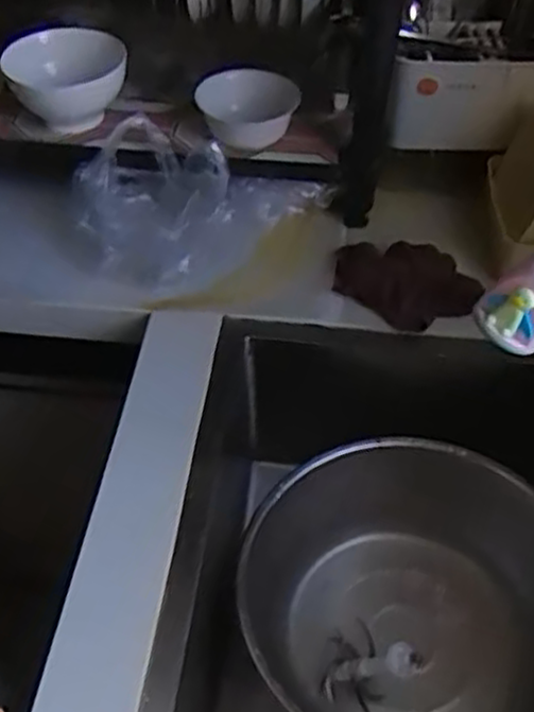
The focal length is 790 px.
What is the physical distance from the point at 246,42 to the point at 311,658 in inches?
25.34

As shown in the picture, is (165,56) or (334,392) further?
(165,56)

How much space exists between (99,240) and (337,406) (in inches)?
11.55

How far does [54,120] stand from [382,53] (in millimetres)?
343

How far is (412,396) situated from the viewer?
0.775 meters

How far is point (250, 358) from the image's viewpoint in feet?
2.527

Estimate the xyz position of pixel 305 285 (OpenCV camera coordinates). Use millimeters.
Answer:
(39, -71, 812)

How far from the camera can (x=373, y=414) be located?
80.6cm

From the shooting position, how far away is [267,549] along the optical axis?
813 millimetres

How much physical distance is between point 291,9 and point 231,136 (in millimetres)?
169

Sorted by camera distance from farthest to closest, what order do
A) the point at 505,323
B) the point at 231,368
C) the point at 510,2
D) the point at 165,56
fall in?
the point at 165,56, the point at 510,2, the point at 231,368, the point at 505,323

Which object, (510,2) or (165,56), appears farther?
(165,56)

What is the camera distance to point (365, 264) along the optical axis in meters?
0.802

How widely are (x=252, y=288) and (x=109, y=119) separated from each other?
272mm

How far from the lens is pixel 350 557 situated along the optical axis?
0.804 metres

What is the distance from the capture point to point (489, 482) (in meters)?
0.778

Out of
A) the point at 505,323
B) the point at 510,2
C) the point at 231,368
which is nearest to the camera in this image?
the point at 505,323

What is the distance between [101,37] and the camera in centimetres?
83.6

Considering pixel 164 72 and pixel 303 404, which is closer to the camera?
pixel 303 404

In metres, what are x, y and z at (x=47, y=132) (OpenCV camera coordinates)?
(-0.235, -0.239, 0.849)

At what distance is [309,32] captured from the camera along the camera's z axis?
0.881m

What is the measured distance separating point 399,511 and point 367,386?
0.455ft

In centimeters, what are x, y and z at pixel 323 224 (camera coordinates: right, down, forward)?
(6.1, -14.5, 87.9)
